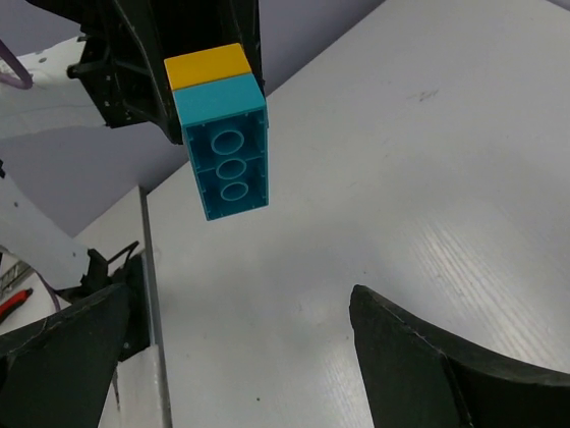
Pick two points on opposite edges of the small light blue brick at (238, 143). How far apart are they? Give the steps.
Real size ≈ 3.0 cm
Opposite edges: (189, 156), (266, 137)
Size in pixels = √((266 - 189)² + (156 - 137)²) = 79 px
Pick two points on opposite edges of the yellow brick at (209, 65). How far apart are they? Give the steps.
Real size ≈ 3.0 cm
Opposite edges: (168, 75), (246, 57)
Size in pixels = √((246 - 168)² + (75 - 57)²) = 80 px
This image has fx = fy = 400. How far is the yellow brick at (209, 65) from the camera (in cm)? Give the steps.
Distance from the camera = focal length · real size / size in pixels = 400 · 3.0 / 80 = 15.0 cm
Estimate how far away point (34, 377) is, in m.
0.085
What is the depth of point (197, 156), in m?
0.153
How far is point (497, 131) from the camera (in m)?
0.461
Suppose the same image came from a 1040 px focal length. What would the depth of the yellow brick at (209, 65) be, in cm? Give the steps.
Distance from the camera = focal length · real size / size in pixels = 1040 · 3.0 / 80 = 39.0 cm
